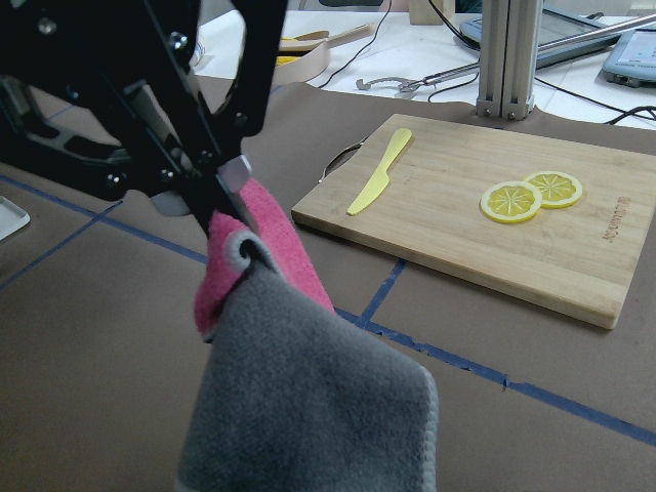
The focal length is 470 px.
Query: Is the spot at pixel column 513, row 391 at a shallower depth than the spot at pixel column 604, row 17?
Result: Yes.
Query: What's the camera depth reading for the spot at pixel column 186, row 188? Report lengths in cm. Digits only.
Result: 19.3
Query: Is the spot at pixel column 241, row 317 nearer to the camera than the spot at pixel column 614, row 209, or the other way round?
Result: spot at pixel column 241, row 317
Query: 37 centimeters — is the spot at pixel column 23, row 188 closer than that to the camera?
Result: No.
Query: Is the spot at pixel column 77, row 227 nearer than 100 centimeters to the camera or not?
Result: Yes.
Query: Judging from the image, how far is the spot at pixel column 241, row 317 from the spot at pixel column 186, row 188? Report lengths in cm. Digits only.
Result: 6.6
